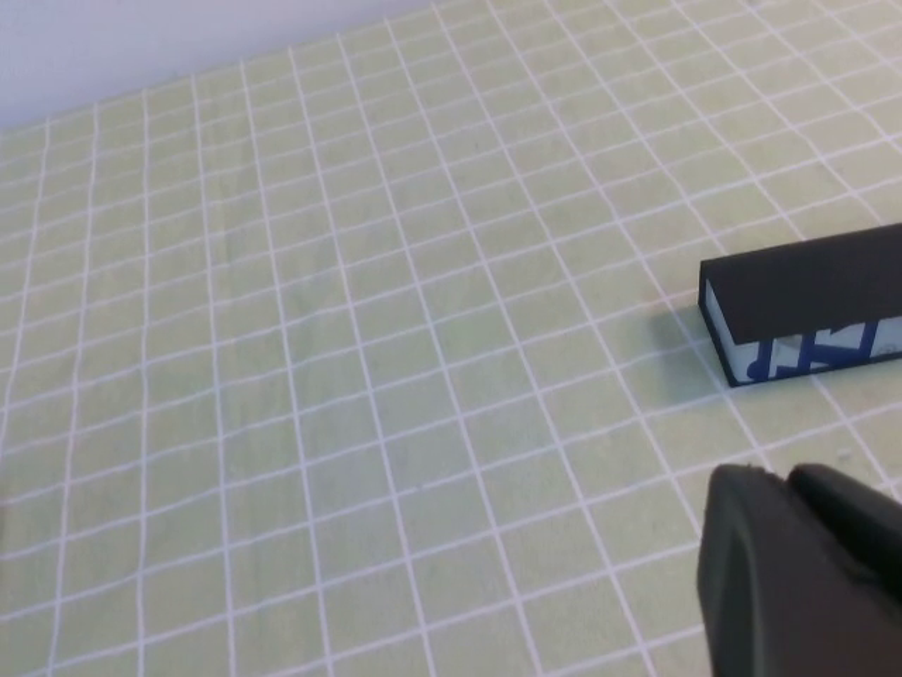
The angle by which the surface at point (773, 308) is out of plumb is 90°.
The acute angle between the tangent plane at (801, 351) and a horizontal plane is 88°.
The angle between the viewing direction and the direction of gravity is 44°.
